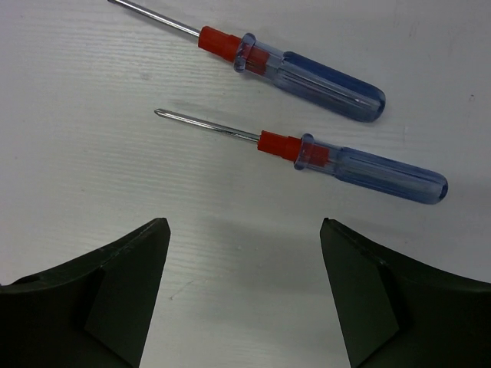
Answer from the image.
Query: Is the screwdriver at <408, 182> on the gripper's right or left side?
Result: right
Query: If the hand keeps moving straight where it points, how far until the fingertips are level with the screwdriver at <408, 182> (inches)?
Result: 0.9 inches
